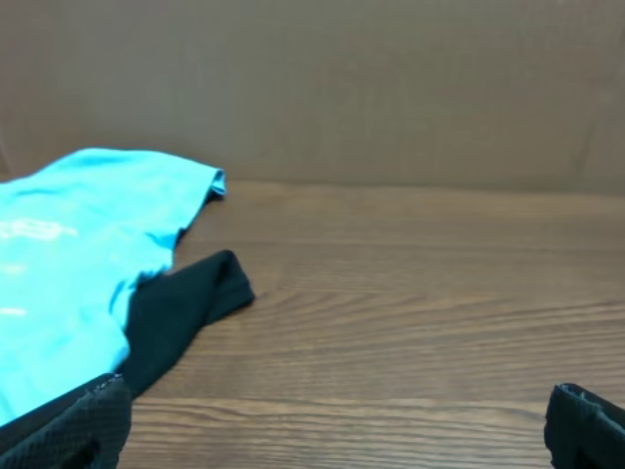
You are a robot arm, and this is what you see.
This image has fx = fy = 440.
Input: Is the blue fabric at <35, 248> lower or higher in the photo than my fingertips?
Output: higher
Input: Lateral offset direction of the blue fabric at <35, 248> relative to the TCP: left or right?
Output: left
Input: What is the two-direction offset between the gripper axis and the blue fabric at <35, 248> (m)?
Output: left by 0.281 metres, down by 0.107 metres
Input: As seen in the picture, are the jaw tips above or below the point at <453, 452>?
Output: above
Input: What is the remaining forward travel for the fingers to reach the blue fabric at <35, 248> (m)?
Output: approx. 0.286 metres
